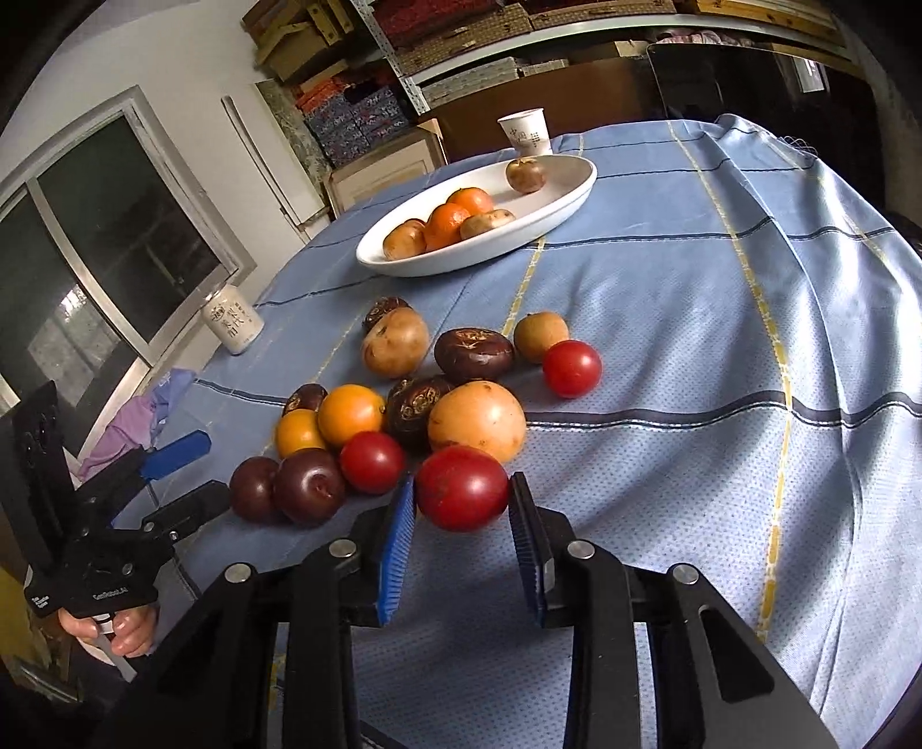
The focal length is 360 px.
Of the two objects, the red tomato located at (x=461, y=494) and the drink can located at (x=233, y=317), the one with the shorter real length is the red tomato.
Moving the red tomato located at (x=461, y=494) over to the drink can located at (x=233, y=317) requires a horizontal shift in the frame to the left.
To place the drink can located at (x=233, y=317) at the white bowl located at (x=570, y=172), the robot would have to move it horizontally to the right in the image.
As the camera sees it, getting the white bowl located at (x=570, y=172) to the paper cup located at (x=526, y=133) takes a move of 2.1 cm to the left, 14.9 cm up and 10.4 cm forward.
